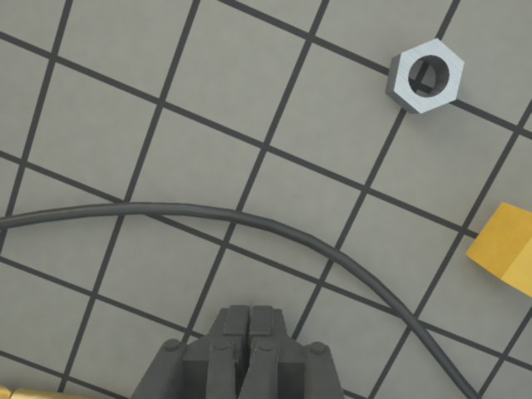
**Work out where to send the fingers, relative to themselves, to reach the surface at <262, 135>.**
The surface at <262, 135> is 0.4cm right, 7.3cm up and 0.5cm forward.

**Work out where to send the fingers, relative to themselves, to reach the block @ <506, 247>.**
The block @ <506, 247> is 8.2cm right, 3.9cm up and 1.0cm back.

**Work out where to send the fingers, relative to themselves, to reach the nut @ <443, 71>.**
The nut @ <443, 71> is 6.1cm right, 9.3cm up and 0.0cm forward.

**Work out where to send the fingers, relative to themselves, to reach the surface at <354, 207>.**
The surface at <354, 207> is 3.7cm right, 4.8cm up and 0.5cm forward.

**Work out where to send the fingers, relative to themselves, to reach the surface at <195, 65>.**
The surface at <195, 65> is 1.8cm left, 9.6cm up and 0.5cm forward.

